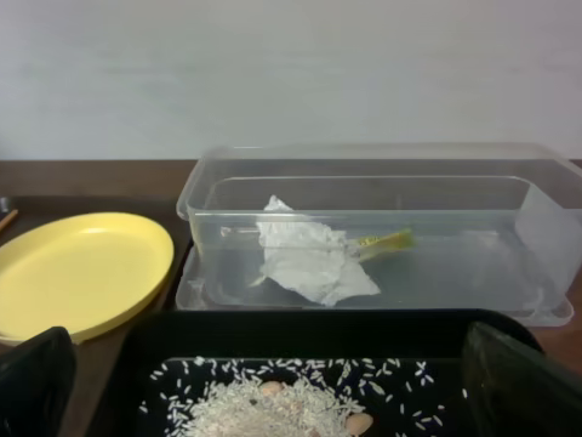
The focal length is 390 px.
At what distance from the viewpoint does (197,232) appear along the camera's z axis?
29.7 cm

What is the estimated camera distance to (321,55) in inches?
20.93

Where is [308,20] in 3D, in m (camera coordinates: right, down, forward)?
(0.022, -0.258, 0.511)

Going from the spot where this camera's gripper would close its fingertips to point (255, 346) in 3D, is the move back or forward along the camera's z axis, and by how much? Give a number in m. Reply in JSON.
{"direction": "forward", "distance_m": 0.192}

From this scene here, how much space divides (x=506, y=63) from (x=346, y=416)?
498 millimetres

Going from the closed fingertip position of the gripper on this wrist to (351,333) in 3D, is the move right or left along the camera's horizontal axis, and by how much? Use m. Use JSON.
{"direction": "right", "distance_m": 0.050}

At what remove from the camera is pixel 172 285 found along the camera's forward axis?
1.139ft

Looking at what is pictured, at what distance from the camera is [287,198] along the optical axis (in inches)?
15.48

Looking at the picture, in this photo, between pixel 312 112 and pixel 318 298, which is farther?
pixel 312 112

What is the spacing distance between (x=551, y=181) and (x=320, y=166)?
20.6cm

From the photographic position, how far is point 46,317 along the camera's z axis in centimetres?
31.5

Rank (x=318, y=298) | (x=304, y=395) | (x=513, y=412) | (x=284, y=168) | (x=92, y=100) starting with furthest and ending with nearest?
(x=92, y=100) > (x=284, y=168) > (x=318, y=298) > (x=304, y=395) > (x=513, y=412)

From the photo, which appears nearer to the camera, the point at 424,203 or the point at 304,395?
the point at 304,395

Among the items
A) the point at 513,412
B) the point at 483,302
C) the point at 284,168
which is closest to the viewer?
the point at 513,412

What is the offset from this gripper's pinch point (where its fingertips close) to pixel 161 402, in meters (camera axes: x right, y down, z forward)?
(-0.078, 0.088, 0.160)

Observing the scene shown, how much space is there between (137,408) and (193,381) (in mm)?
39

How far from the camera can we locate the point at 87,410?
0.25 meters

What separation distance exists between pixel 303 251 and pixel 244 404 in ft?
0.39

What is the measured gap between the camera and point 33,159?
617mm

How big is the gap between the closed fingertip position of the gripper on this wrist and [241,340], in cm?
20.1

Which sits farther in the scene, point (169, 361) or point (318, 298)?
point (318, 298)

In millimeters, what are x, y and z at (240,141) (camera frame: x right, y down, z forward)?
(-77, -117, 594)

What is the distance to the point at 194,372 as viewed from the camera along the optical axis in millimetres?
276

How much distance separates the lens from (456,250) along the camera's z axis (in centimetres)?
39.4

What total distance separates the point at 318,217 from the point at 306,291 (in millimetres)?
65

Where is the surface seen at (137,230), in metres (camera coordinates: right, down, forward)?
(-0.164, 0.012, 0.410)

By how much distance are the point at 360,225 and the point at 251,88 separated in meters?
0.33
